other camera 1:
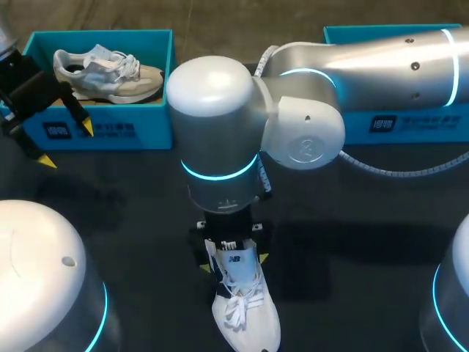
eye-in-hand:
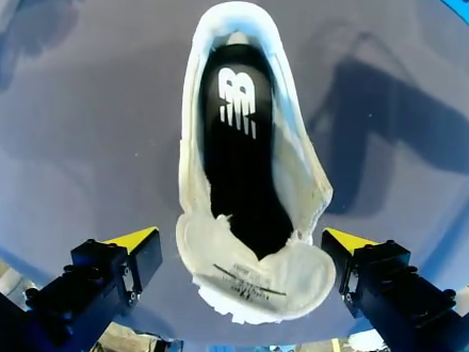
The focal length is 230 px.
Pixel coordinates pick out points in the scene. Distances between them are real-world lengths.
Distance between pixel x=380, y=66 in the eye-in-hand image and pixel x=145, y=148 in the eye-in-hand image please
approximately 0.292 m
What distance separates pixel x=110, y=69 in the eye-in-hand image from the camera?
approximately 0.204 m
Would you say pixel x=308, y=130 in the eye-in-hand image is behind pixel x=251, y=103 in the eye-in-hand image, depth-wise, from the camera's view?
yes
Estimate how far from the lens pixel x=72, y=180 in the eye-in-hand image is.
approximately 0.226 m
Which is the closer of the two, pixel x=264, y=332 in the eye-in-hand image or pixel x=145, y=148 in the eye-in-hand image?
pixel x=145, y=148 in the eye-in-hand image
